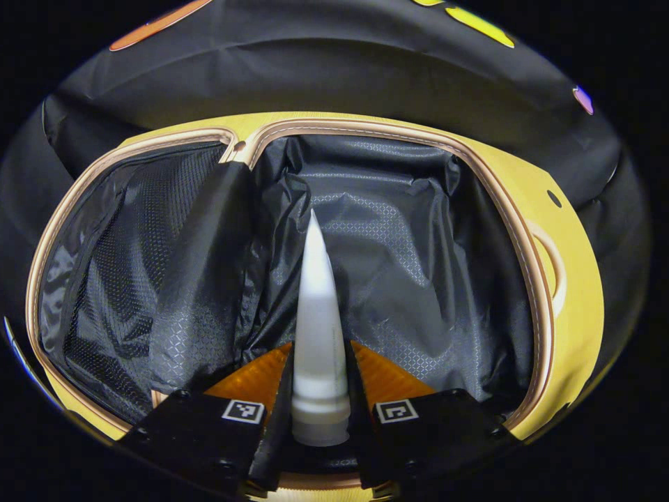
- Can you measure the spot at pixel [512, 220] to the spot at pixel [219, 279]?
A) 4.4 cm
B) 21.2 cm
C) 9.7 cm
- B)
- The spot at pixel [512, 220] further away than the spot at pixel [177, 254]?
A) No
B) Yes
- B)
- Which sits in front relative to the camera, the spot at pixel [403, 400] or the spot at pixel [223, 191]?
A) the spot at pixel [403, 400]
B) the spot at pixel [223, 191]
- A)
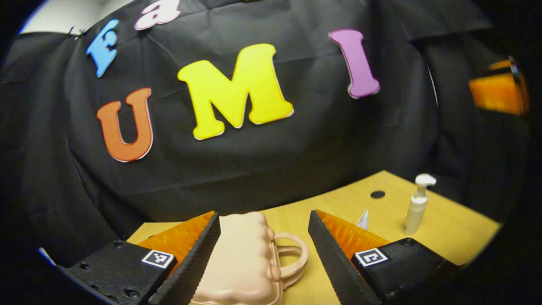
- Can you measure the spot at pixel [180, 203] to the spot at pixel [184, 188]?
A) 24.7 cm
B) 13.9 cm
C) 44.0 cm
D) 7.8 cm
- D)
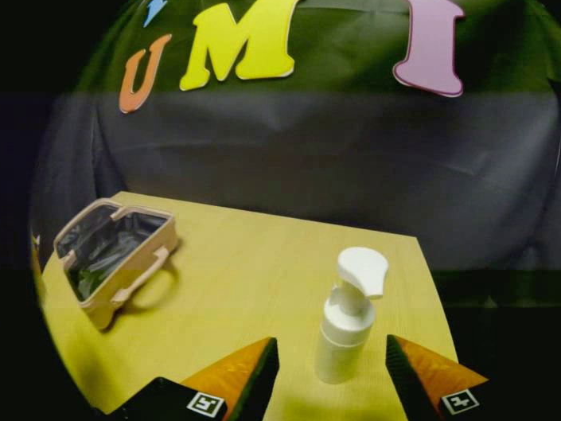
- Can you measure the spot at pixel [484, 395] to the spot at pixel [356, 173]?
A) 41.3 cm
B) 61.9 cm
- B)
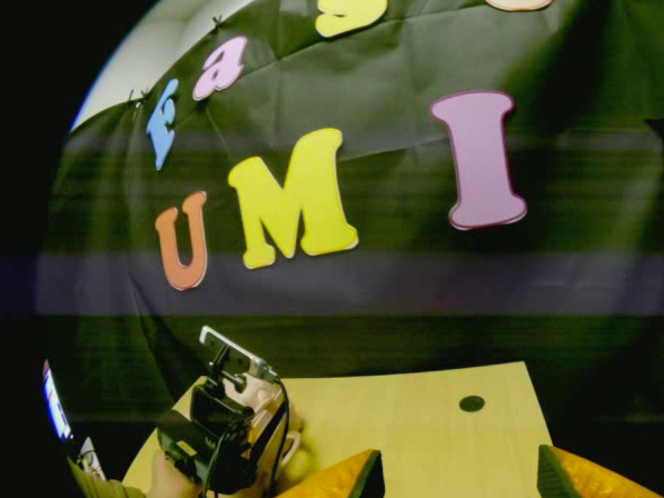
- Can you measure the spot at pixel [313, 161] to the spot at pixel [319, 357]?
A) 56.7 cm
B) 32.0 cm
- A)
